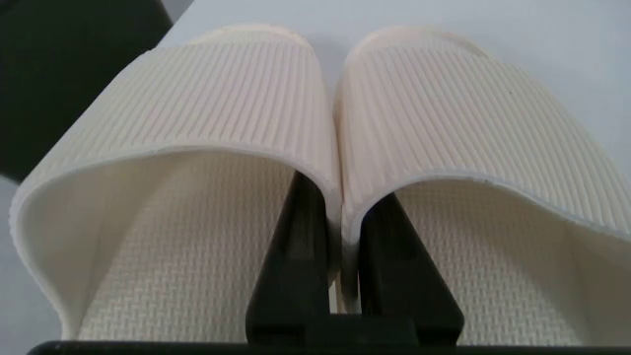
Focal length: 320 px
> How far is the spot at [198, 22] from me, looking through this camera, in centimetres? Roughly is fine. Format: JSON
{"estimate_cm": 36}
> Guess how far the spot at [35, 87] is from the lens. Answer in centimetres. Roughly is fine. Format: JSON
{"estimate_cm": 44}
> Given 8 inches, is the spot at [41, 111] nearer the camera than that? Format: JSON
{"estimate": false}
